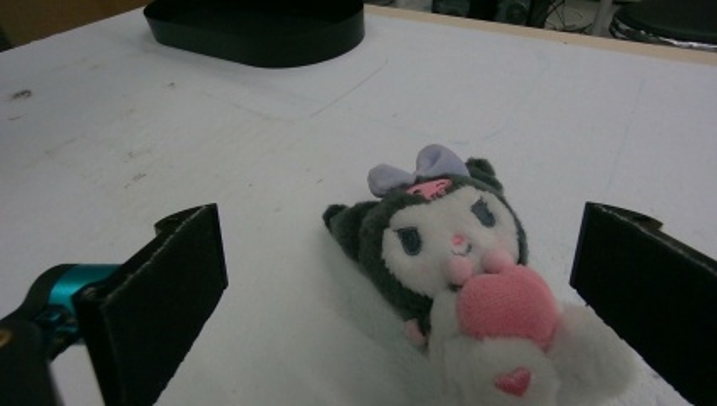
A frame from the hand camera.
is the spot at (146, 361) closer than 3.7 cm to the camera
(Y/N) N
What depth does the camera see the pink heart at (509, 308) at? That's 10.1 cm.
camera to the spot at (212, 60) distance pls Looks like 39.2 cm.
